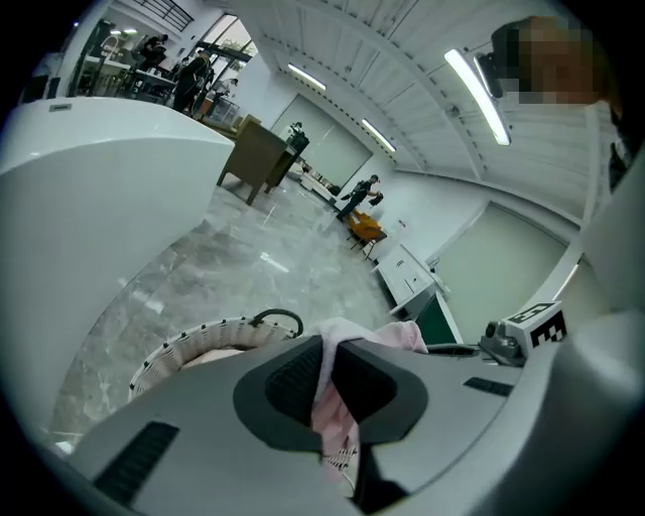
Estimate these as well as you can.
Which is closer to the camera if you compare the surface at 437,230 and the surface at 310,311?

The surface at 310,311

Guess how far the surface at 232,159 is from the lens. [feet]

4.0 ft

What distance separates the surface at 427,142 from the camera in feet?

8.4 ft

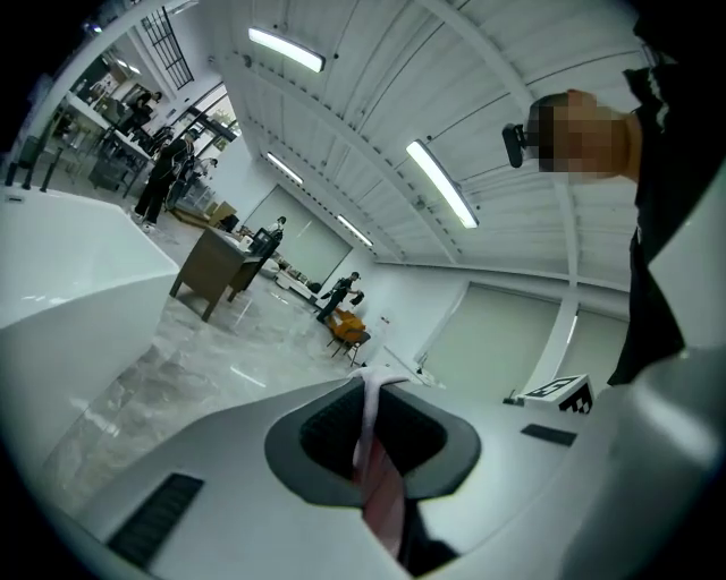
Which is closer to the camera if you compare the surface at 515,213 and the surface at 475,153?

The surface at 475,153

Guess how far the surface at 381,250 is from the lens. [feet]

16.0 ft

What distance separates the surface at 431,381 from the camera in feet?

6.3 ft

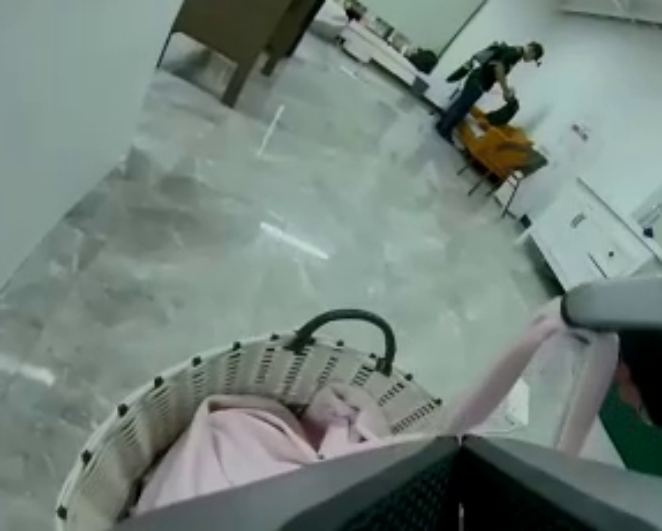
Which is closer to the camera if you compare the surface at 407,72 and the surface at 185,206?

The surface at 185,206

Guess how far the surface at 215,128 is from the lens. [feet]

4.7 ft

What distance separates the surface at 653,213 from the camera in feet?

6.3 ft

